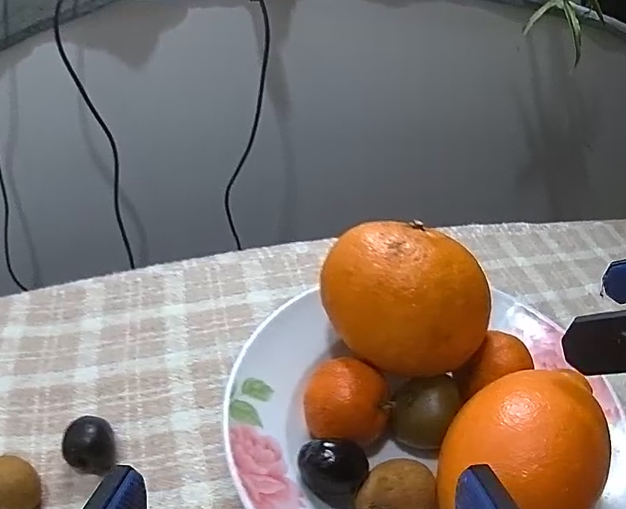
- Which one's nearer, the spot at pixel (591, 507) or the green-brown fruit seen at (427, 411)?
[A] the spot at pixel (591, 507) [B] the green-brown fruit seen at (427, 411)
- [A]
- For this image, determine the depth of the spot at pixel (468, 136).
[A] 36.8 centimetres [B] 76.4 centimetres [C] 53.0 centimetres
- [C]
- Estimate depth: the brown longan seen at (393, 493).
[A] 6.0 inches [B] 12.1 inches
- [A]
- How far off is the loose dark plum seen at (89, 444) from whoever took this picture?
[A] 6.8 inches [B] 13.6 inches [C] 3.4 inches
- [A]
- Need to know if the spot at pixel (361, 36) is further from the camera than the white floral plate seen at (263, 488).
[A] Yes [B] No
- [A]
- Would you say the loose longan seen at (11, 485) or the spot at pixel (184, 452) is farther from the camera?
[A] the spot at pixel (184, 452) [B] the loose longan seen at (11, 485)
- [A]
